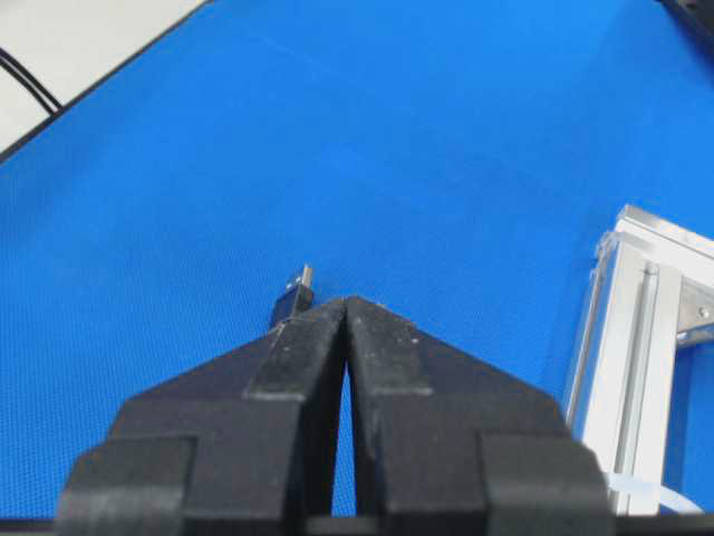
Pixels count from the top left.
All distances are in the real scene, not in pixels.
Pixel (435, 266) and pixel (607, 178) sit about 0.133 m from each other.
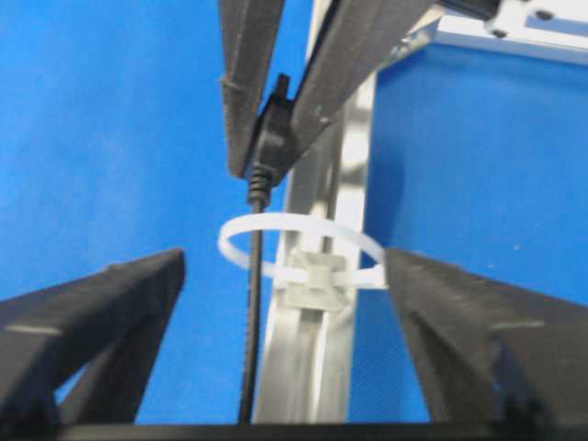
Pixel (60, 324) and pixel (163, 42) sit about 0.219 m from each other.
